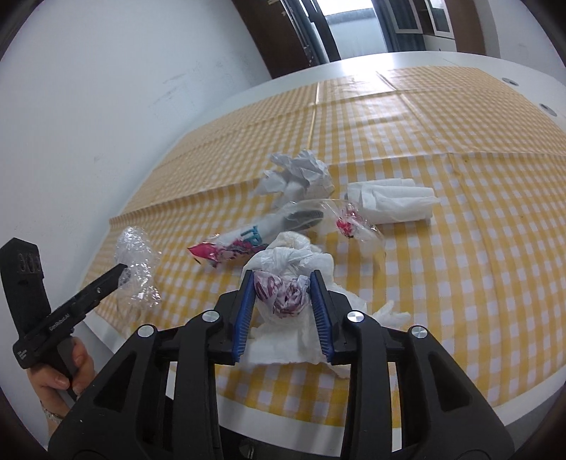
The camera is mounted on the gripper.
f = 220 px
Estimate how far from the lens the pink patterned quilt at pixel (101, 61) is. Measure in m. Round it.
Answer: no pink patterned quilt in view
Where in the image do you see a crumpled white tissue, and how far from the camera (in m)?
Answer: (294, 346), 0.11 metres
